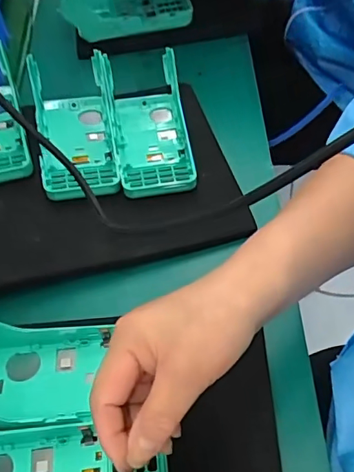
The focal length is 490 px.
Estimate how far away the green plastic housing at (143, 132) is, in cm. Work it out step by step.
Edge pixels: (166, 48), (190, 190)
Actual size ≈ 14.9 cm
Size in pixels = √((190 − 166)² + (190 − 48)²) = 144 px
Distance from the camera = focal length × actual size ÷ size in pixels = 490 × 14.9 ÷ 144 = 50.7 cm
